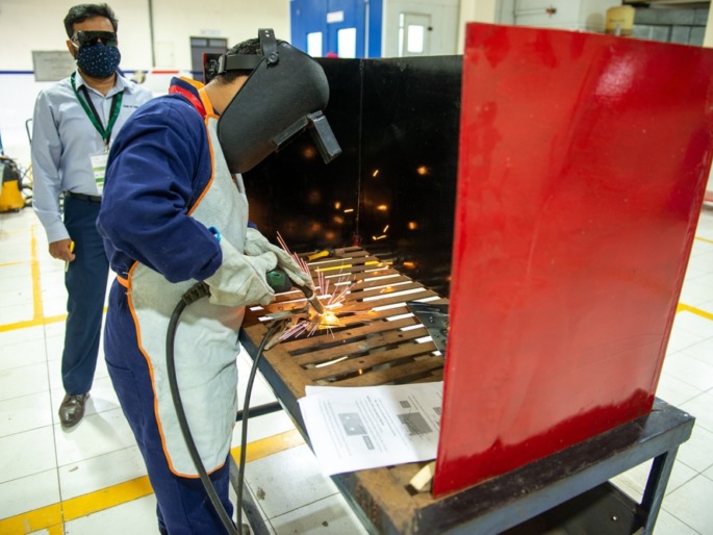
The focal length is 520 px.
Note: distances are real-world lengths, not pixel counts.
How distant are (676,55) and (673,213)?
0.93ft

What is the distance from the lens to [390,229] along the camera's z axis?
2.12 metres

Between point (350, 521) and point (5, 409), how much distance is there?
1887mm

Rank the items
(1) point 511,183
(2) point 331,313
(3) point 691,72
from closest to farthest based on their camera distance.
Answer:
(1) point 511,183
(3) point 691,72
(2) point 331,313

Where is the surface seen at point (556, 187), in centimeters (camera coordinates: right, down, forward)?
(31, -12, 81)

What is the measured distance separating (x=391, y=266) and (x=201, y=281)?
1.03m

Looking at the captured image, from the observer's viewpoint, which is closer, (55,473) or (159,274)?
(159,274)

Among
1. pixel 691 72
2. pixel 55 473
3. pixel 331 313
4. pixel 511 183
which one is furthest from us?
pixel 55 473

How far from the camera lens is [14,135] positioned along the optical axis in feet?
30.2

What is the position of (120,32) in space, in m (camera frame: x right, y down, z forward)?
(-4.40, -4.37, 9.57)

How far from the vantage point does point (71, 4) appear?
29.7 ft

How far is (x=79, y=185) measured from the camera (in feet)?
7.41

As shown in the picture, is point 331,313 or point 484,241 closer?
point 484,241

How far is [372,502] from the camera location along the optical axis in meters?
0.89

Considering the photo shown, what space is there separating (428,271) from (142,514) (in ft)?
4.71

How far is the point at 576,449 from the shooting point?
3.41 ft

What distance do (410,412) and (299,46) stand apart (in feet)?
25.6

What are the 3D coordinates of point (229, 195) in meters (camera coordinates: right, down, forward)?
(-0.32, -0.18, 1.30)

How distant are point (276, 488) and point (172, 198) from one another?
1467 mm

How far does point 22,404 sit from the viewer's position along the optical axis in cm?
265

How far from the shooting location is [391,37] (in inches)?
247

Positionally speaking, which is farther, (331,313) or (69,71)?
(69,71)

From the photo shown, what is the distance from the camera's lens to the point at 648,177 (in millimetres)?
924
